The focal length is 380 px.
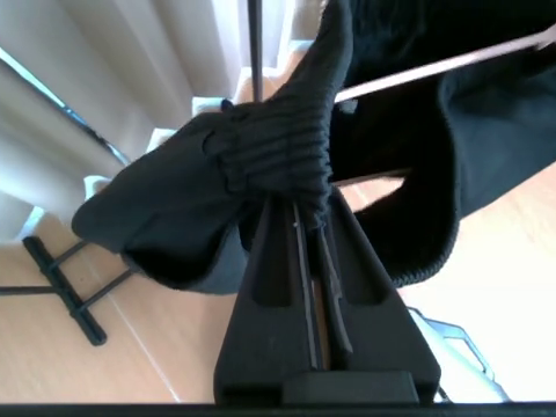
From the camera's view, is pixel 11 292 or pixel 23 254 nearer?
pixel 11 292

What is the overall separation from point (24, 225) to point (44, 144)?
1.231 ft

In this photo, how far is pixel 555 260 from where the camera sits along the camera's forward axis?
48.08 inches

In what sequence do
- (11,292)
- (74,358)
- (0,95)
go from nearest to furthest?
1. (0,95)
2. (11,292)
3. (74,358)

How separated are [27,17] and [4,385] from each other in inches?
39.45

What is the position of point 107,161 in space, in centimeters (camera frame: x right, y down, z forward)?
(-48.6, -13.4, 107.0)

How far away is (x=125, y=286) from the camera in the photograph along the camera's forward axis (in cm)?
114.1

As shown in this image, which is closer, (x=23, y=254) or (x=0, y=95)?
(x=0, y=95)

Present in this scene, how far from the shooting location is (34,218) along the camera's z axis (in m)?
1.153

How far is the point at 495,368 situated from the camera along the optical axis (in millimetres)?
1139

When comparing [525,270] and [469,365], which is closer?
[469,365]

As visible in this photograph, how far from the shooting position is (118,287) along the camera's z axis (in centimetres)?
114.0

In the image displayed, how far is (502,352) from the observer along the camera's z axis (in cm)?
115.1

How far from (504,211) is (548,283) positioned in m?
0.260

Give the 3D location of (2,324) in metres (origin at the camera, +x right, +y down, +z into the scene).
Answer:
(-0.808, 0.342, 1.096)

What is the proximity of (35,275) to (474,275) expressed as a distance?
1.362 m

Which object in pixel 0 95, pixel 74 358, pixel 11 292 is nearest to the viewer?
pixel 0 95

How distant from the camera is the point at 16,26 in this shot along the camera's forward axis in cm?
58.5

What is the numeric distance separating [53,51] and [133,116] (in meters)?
0.370

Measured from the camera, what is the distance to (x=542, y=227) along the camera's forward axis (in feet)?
4.083

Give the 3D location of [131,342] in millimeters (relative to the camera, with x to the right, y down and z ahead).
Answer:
(-432, 394, 1104)

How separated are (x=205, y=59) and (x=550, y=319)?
4.278 feet

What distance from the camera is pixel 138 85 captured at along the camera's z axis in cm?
94.0
